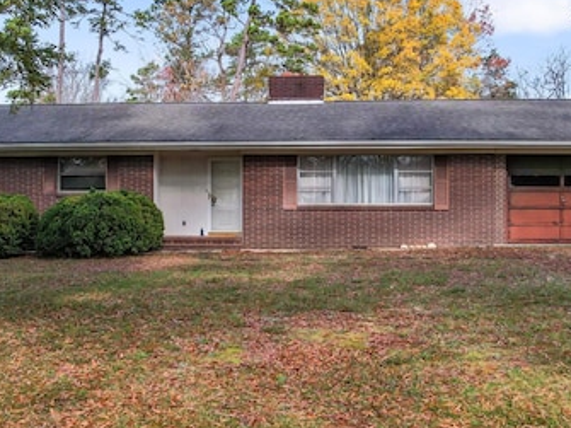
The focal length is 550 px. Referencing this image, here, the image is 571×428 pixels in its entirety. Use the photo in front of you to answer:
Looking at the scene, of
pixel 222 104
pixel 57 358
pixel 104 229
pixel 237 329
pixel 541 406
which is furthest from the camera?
pixel 222 104

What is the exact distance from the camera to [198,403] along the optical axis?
137 inches

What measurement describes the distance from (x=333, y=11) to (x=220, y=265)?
1848 centimetres

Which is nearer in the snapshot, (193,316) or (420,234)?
(193,316)

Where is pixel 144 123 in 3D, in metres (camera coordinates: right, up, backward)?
(-3.60, 2.31, -13.95)

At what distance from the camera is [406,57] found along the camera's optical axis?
23975 millimetres

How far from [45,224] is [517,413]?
10.3 metres

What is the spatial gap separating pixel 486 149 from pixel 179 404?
10.4 meters

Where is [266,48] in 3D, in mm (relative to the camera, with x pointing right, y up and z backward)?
(-858, 7656, -25233)

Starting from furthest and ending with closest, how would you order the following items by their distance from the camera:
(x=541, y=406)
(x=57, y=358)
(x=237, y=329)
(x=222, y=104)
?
(x=222, y=104) → (x=237, y=329) → (x=57, y=358) → (x=541, y=406)

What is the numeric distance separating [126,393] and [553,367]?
3.02 metres

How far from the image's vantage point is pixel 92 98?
28037 millimetres

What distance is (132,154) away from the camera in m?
12.8

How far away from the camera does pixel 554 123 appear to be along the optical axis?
13.1 metres

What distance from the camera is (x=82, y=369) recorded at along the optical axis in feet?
13.7

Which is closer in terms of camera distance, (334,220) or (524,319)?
(524,319)

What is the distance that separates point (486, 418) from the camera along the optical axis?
3207mm

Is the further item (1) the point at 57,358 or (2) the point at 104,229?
(2) the point at 104,229

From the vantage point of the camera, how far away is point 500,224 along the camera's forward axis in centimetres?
1250

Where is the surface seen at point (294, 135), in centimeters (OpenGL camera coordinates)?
(20, 179, -1248)

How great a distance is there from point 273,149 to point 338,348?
8091 mm

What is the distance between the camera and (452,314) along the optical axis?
5.72m

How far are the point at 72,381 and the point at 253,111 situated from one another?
11410mm
